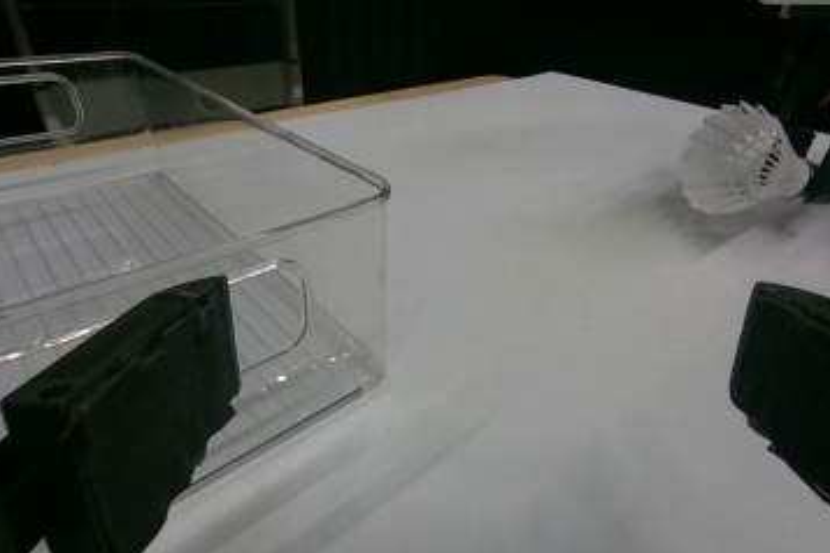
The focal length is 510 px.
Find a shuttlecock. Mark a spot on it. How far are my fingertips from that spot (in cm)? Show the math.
Where the fingertips would meet: at (480, 312), depth ≈ 11.4 cm
Shuttlecock: at (742, 168), depth ≈ 29.5 cm
Forward = object depth - fingertip depth = 29.5 - 11.4 = 18.1 cm
Right of the fingertips ≈ 17.0 cm
Down from the fingertips ≈ -7.3 cm
Total distance = √(forward² + right² + down²) = √(18.1² + 17.0² + (-7.3)²) = 25.9 cm
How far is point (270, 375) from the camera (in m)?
0.156
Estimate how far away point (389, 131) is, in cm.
44.2
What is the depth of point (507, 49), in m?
1.248
